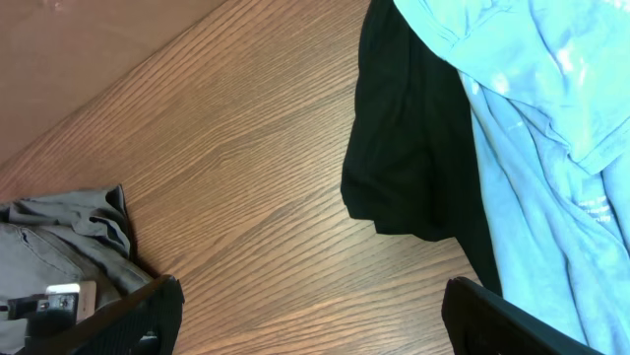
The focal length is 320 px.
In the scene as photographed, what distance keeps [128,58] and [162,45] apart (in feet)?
0.149

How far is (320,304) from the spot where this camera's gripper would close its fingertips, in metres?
0.297

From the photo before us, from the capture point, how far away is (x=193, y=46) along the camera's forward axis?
15.79 inches

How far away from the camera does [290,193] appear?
374 mm

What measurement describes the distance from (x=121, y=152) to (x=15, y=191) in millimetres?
223

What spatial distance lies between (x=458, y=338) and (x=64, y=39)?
16.73 inches

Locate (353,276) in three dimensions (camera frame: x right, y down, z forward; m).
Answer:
(0.047, 0.112, 0.357)

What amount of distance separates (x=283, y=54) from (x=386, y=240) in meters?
0.239

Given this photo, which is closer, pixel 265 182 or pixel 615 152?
pixel 615 152

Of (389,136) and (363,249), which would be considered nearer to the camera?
(389,136)

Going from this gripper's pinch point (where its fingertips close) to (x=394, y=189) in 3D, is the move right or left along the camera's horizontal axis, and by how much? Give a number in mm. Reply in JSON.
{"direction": "right", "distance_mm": 83}

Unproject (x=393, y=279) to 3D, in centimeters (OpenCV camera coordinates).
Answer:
(8.8, 11.2, 34.5)

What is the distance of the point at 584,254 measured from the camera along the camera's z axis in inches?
10.75

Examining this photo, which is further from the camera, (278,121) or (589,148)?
(278,121)

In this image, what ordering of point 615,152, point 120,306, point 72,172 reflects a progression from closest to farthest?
1. point 120,306
2. point 615,152
3. point 72,172

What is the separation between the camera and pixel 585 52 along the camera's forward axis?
0.855 ft

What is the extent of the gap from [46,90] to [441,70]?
457 mm

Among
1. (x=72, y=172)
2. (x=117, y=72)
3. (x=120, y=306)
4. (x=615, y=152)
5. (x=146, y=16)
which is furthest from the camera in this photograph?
(x=72, y=172)

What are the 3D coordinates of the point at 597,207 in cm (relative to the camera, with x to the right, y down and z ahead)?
(24.5, 2.7, 27.2)

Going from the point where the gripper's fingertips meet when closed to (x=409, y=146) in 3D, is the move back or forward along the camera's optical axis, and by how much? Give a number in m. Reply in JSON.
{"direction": "forward", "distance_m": 0.224}

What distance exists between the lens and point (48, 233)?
0.437 meters

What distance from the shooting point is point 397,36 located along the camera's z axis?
31.6 centimetres

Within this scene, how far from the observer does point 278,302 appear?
1.259 ft

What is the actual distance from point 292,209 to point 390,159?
4.96 inches

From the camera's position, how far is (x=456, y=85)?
0.993ft

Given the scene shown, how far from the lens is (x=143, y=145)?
0.429m

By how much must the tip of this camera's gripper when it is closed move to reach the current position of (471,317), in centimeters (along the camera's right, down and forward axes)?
(4.0, 0.0, -1.5)
